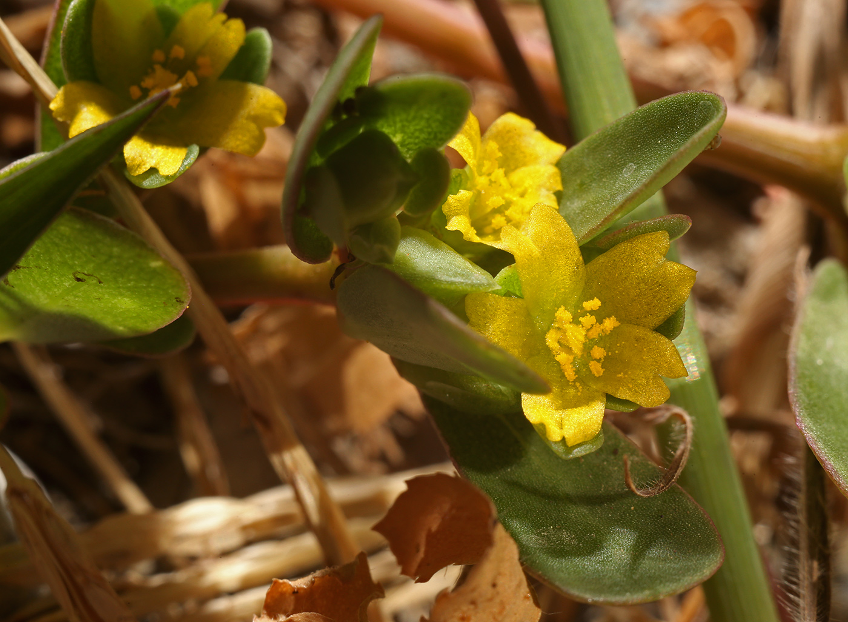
The brown papery leaf fragment at 438,525 — depth? In centimetres, please.
4.1 cm, roughly.

Estimate how far the brown papery leaf fragment at 438,525 lies from the yellow flower at 586,322 in the physical scene. In centimetres, please.
Just about 1.0 cm.

